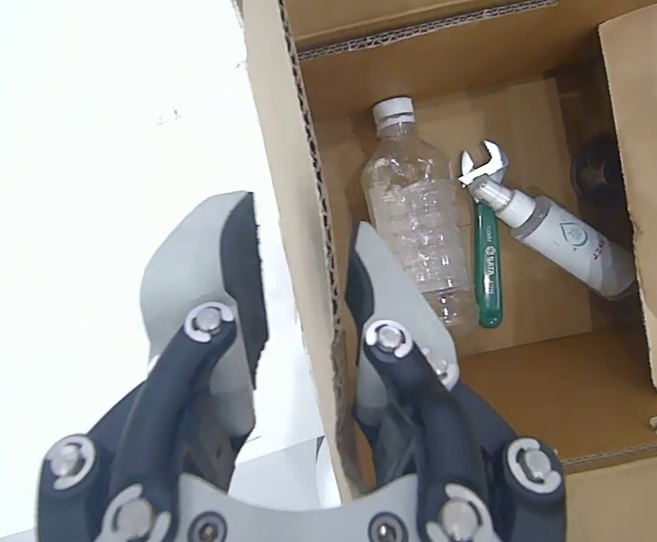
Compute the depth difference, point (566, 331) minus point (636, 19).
16.6 centimetres
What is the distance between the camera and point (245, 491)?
40.3 centimetres
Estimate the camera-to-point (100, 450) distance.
7.3 centimetres
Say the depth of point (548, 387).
30.0 centimetres
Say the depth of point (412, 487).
6.7 centimetres
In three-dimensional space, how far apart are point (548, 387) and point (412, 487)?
27.4 centimetres
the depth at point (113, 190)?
36.4 centimetres
